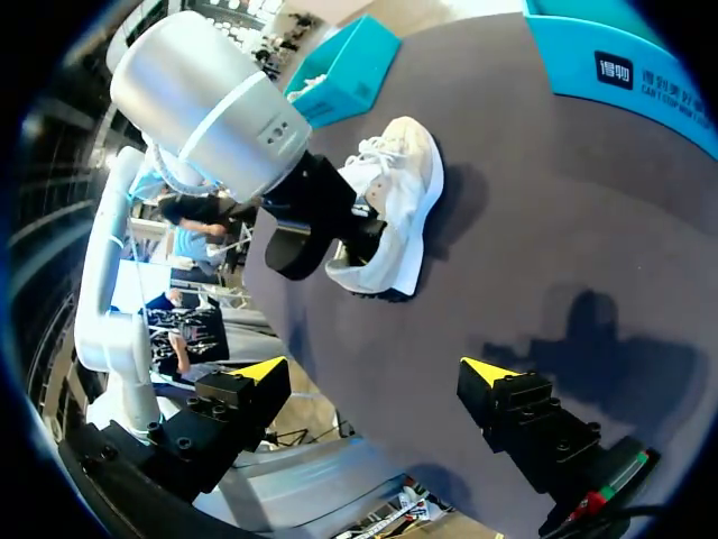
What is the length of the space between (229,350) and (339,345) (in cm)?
116.2

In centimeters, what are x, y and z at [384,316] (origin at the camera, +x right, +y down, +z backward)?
(1.5, 6.3, -37.1)

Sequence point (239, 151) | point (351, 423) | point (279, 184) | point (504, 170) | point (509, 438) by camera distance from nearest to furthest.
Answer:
point (509, 438) < point (239, 151) < point (279, 184) < point (504, 170) < point (351, 423)

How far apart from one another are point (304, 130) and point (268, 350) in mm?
1522

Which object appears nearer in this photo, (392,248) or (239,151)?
(239,151)

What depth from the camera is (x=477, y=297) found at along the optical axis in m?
0.272

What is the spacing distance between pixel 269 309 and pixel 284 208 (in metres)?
0.579

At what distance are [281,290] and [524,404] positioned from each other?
2.186 ft

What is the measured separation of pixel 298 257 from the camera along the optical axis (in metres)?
0.206

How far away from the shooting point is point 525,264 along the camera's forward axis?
233 mm

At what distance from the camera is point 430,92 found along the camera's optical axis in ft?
1.137

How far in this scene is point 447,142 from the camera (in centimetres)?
31.9

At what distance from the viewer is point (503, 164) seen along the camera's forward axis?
0.256 metres

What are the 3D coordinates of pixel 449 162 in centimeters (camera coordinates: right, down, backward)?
(11.2, -17.2, -31.4)

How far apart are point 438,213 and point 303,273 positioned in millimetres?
209

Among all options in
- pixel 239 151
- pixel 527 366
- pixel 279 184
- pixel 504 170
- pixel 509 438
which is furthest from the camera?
pixel 504 170

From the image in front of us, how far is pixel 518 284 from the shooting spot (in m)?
0.237

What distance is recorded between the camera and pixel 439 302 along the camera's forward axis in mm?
308

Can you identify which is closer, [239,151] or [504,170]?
[239,151]

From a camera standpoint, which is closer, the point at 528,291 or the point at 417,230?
the point at 528,291

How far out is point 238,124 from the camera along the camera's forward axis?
0.118 metres

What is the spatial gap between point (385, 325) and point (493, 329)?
0.560 ft

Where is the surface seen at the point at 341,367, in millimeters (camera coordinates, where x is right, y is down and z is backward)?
(-64, 177, -430)
